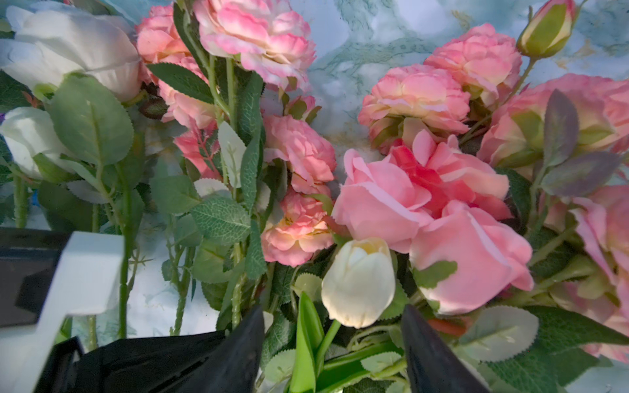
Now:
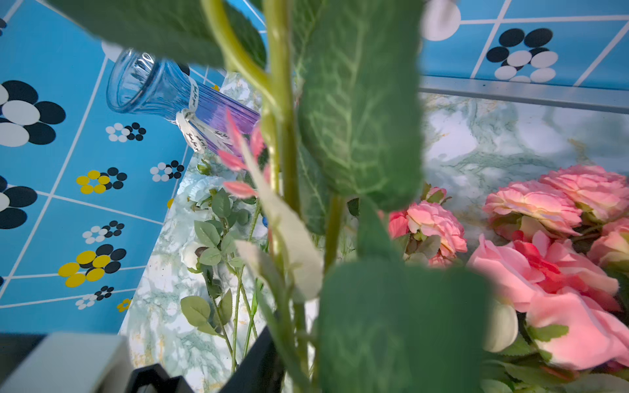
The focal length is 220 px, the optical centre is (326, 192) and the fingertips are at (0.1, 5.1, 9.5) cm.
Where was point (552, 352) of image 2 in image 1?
[440, 300]
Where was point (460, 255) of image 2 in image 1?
[327, 188]
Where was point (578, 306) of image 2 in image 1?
[467, 225]
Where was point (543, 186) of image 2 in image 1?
[425, 67]
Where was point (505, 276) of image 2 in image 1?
[377, 206]
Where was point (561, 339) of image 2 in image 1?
[448, 280]
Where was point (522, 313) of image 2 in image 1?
[403, 254]
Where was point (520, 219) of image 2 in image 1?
[401, 123]
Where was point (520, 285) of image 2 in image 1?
[397, 216]
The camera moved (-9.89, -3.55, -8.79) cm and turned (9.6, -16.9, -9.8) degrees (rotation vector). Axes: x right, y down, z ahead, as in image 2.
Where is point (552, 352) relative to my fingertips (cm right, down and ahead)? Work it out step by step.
In image 1: (440, 300)
Lens distortion: small
With the camera's turn undone = (440, 300) rotated by (-9.6, 16.9, 9.8) degrees = (531, 418)
Disparity in y = 418 - 352 = 66 px
Pixels from centre = 418 - 192 = 226 px
Depth = (focal length * move down - pixels from centre * move ahead) / disparity = (220 * (-3.55) - 226 * (-8.79)) / 66 = (-781 - (-1986.54)) / 66 = 1205.54 / 66 = 18.3 cm
Right of the camera: about 18.8 cm
Down from the camera: about 12.6 cm
From the fingertips = (right, down, depth) - fingertips = (18.8, 12.6, 18.3) - (0.1, 5.1, 9.5) = (18.7, 7.5, 8.8) cm
Between the fingers? no
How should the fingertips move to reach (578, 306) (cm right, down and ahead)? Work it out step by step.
In image 1: (467, 225)
Lens distortion: small, but non-square pixels can throw off triangulation
Depth: about 16.3 cm
Right of the camera: about 18.7 cm
Down from the camera: about 8.0 cm
From the fingertips = (right, down, depth) - fingertips = (18.7, 8.0, 16.3) - (0.1, 5.1, 9.5) = (18.6, 2.9, 6.8) cm
Between the fingers? no
